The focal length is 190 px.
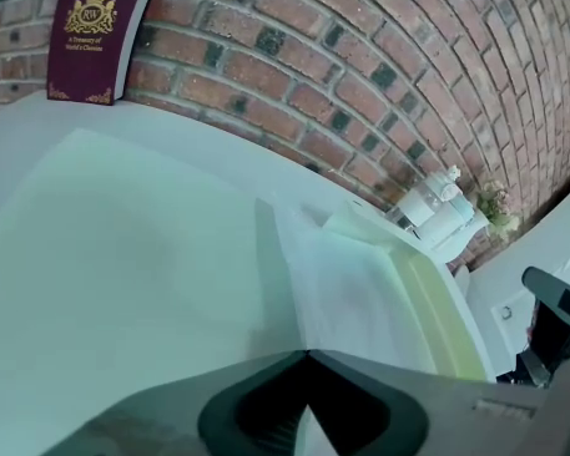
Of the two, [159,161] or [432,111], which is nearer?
[159,161]

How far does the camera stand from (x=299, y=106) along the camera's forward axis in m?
0.311

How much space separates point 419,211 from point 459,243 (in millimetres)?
236

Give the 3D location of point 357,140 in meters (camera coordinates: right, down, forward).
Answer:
(0.144, -0.184, 0.358)

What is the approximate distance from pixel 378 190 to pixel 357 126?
179mm

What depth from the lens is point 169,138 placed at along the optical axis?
23.4 cm

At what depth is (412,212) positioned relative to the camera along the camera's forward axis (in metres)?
0.365

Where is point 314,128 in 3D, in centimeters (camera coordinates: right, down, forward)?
(5.4, -19.1, 34.1)

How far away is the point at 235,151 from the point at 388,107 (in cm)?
29.7

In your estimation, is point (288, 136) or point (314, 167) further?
point (314, 167)

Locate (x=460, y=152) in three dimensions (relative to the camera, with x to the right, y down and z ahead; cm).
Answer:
(44.3, -21.3, 35.9)

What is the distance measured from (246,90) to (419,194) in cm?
39.3

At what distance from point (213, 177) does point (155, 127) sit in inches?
5.23

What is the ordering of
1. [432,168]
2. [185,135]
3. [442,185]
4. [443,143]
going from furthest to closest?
[432,168]
[443,143]
[442,185]
[185,135]

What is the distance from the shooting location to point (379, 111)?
12.38 inches

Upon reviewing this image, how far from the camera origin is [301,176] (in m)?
0.344

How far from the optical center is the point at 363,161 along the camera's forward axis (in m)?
0.391

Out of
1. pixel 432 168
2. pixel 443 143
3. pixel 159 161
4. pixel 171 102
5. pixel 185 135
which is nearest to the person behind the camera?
pixel 159 161

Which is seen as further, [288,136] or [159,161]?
[288,136]

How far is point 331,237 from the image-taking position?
0.814 ft

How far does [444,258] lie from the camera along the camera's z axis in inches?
17.87

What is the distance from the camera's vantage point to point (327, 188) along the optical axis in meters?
0.367

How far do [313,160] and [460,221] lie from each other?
1.260 feet
